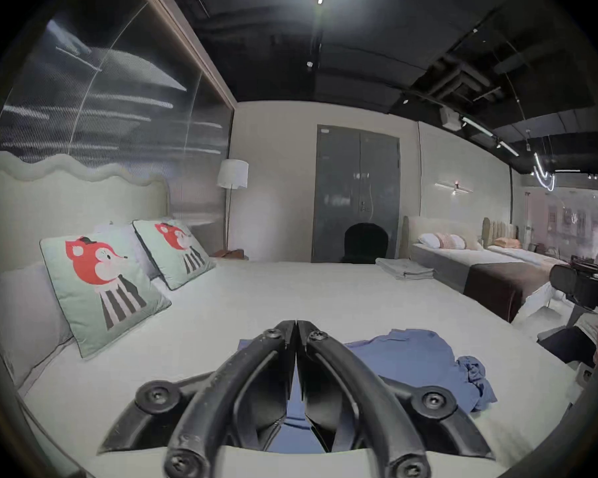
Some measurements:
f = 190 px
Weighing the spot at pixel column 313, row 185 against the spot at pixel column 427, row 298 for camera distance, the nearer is the spot at pixel column 427, row 298.
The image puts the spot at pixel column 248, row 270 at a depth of 1.10 metres.
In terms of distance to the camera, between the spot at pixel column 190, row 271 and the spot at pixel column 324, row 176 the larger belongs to the spot at pixel column 324, row 176.
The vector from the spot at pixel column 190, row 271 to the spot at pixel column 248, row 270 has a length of 0.36 metres.
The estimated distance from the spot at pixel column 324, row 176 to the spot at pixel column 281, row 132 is 0.99 metres.
